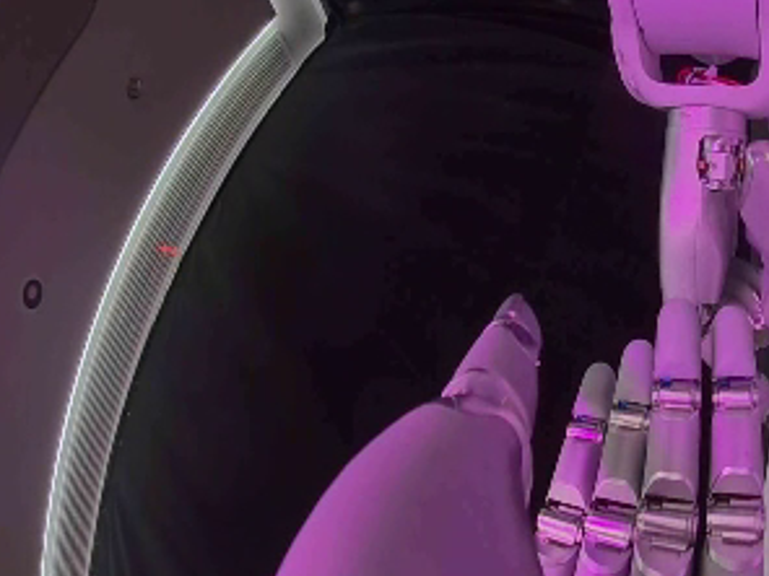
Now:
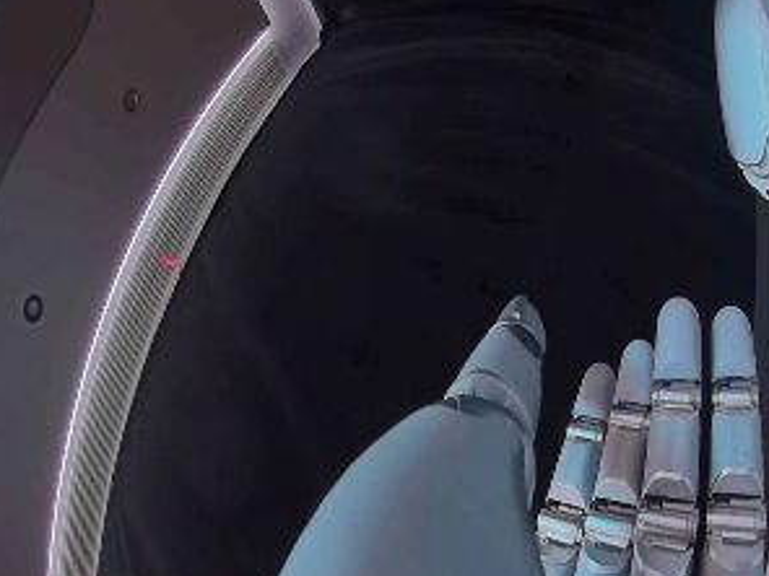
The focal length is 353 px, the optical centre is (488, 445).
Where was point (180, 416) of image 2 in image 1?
[177, 406]
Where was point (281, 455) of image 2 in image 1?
[278, 448]
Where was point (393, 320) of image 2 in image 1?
[391, 319]
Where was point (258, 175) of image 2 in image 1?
[259, 166]
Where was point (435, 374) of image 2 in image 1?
[430, 374]
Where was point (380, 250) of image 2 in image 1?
[379, 248]
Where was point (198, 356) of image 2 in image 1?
[196, 347]
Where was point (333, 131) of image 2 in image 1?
[335, 125]
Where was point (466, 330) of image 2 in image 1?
[462, 333]
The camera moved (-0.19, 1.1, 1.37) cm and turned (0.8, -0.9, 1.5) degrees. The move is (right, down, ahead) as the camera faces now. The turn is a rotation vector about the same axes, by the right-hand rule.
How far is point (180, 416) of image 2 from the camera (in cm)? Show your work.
In image 1: (177, 406)
Lens distortion: too large to triangulate
Estimated depth: about 83.4 cm
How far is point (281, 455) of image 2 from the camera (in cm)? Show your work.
In image 1: (278, 448)
Lens distortion: too large to triangulate
Estimated depth: about 70.6 cm
